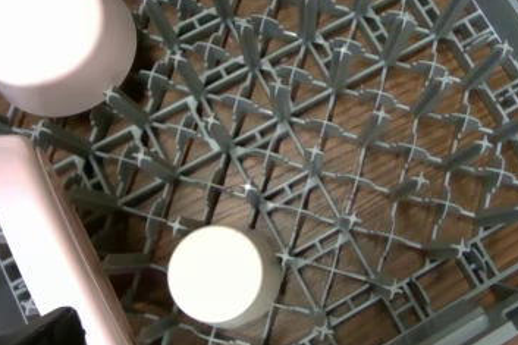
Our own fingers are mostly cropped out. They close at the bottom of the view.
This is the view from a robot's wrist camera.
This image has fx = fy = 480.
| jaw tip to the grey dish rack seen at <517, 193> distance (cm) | 36 |
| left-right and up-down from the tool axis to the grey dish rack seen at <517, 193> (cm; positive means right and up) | [18, -12] |
